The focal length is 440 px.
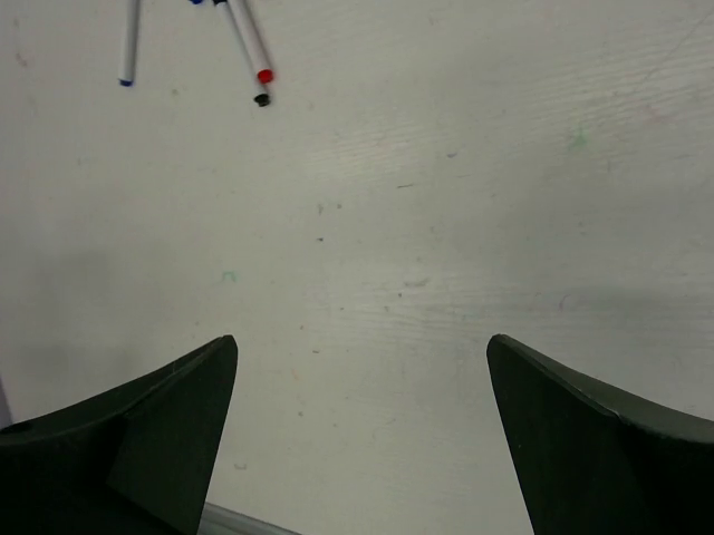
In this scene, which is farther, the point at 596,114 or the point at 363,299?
the point at 363,299

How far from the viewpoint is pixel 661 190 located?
194mm

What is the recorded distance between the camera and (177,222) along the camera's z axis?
36.4 cm

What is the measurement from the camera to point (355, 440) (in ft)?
1.040

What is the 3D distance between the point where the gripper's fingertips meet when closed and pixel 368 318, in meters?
0.139

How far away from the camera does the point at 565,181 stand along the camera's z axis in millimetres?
213

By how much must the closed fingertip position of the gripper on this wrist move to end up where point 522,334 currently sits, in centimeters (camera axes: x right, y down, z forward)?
(8.7, 1.5, 9.0)

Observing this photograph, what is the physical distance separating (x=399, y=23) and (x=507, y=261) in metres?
0.142

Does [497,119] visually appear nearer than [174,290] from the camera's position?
Yes

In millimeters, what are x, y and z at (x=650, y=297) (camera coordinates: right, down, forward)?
(134, 11, 204)

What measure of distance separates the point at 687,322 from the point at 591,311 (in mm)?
40

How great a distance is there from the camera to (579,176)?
209 millimetres

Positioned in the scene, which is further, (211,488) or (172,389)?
(211,488)

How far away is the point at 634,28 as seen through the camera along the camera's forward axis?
187 mm

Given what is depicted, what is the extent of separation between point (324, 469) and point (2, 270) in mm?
515

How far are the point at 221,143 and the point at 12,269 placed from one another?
0.416 metres

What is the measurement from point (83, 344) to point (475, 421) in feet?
1.482

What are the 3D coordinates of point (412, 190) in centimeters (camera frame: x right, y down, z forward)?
(2.7, -4.9, 25.4)

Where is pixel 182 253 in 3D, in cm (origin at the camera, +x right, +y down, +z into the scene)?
(-15.5, -1.8, 37.0)

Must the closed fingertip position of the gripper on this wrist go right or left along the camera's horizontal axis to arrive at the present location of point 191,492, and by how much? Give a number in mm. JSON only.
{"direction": "left", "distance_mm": 43}

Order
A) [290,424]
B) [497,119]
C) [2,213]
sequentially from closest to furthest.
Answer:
[497,119], [290,424], [2,213]

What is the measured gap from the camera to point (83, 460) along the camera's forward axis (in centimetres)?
6.8

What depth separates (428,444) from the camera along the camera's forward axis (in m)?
0.285

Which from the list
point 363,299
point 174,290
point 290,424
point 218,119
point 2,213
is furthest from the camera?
point 2,213

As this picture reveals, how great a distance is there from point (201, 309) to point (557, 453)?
0.331 m

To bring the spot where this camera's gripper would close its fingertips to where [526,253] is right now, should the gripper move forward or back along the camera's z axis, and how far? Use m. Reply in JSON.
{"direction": "forward", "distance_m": 0.080}

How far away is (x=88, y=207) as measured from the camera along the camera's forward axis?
16.87 inches
